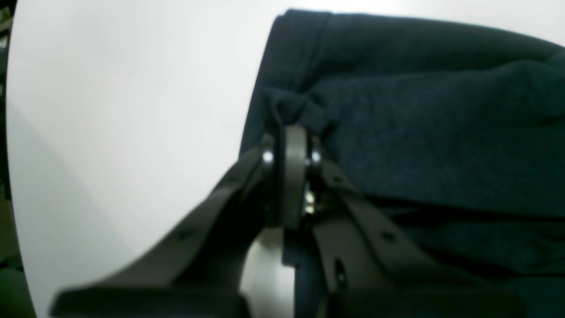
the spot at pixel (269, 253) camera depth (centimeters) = 15.2
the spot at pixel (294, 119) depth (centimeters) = 13.2
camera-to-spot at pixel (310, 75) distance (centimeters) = 13.1
